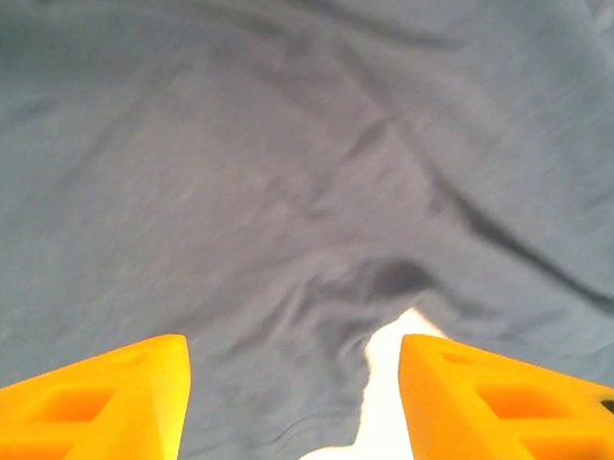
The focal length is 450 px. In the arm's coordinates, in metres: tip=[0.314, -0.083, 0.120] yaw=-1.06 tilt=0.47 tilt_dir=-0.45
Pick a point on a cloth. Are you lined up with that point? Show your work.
Cloth: at (255, 135)
Where the gripper would land: (196, 228)
Gap right in the image ≈ 0.026 m
Gap up in the image ≈ 0.038 m
Image right, in the arm's axes = (cos(yaw), sin(yaw)) = (cos(-1.06), sin(-1.06)) = (0.489, -0.872)
Image up, in the arm's axes = (-sin(yaw), cos(yaw)) = (0.872, 0.489)
Move = gap right × image right + gap up × image up = 0.026 × (0.489, -0.872) + 0.038 × (0.872, 0.489) = (0.046, -0.004) m
Target = tip + move = (0.314, -0.083) + (0.046, -0.004) = (0.360, -0.087) m
Distance to move = √(0.046² + (-0.004)²) = 0.046 m
Lined up (within 0.02 m)? 0.046 ≥ 0.02, so no
